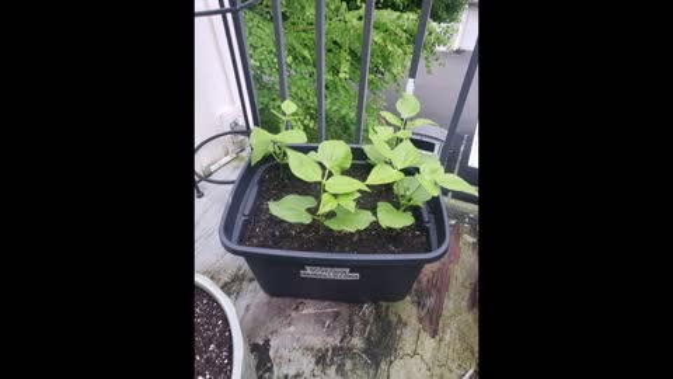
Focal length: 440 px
* **depth to the black plastic planter box:** 35.9 inches
* **the black railing bar near (461, 100) observed depth:** 42.3 inches
* **Distance (the young plant near (407, 159), the spot at pixel (431, 322)):** 17.3 inches
* **distance camera to the young plant near (407, 159):** 36.2 inches
* **depth of the planter rim near (331, 256):** 34.6 inches
* **farther from lens, the spot at pixel (464, 164) or the spot at pixel (431, 322):** the spot at pixel (464, 164)
* **the black railing bar near (461, 100) → the black plastic planter box near (328, 266) length:** 20.7 inches
